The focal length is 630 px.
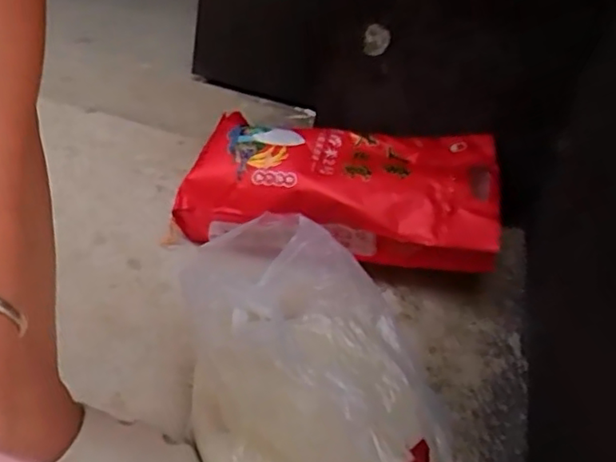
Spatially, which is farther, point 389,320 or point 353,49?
point 353,49

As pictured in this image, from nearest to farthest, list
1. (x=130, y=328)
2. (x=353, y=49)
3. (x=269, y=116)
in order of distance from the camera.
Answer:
1. (x=130, y=328)
2. (x=353, y=49)
3. (x=269, y=116)

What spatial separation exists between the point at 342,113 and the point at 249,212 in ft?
0.98

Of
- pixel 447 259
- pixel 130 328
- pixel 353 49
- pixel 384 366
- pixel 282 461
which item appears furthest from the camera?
pixel 353 49

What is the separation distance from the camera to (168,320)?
79.8 centimetres

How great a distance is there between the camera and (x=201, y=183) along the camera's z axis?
0.88m

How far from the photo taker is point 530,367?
0.88m

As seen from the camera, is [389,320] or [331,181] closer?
[389,320]

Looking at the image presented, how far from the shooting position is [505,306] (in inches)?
36.56

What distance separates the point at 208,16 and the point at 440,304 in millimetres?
728

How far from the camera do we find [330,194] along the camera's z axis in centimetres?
84.9

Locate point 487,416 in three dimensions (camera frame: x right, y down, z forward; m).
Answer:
(0.223, 0.231, 0.799)

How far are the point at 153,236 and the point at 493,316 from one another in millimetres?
507

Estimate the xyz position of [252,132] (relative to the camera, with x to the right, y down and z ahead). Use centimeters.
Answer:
(-7.9, -14.2, 90.4)

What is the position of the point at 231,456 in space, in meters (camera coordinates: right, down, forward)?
(-0.075, 0.222, 0.616)

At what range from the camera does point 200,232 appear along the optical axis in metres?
0.90

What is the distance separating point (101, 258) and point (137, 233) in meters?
0.07

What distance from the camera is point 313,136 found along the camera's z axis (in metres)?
0.90

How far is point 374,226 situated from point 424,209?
8.4cm

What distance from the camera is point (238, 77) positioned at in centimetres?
126.5

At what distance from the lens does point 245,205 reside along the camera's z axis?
841 millimetres

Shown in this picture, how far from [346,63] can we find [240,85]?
0.29 metres
